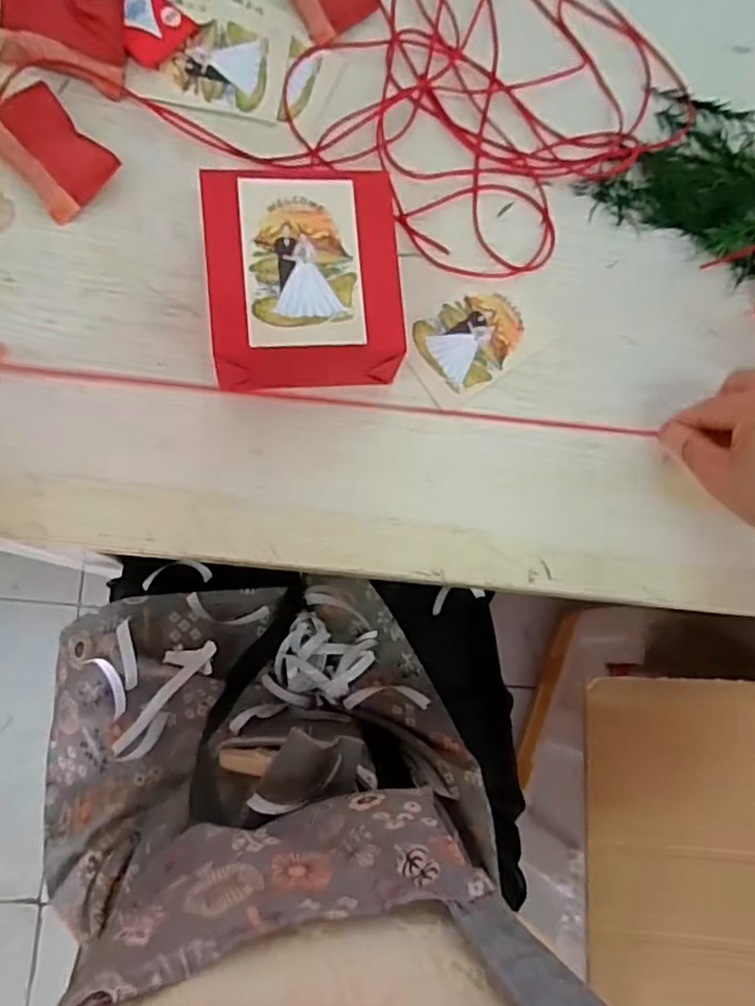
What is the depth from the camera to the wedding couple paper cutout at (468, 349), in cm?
39.6
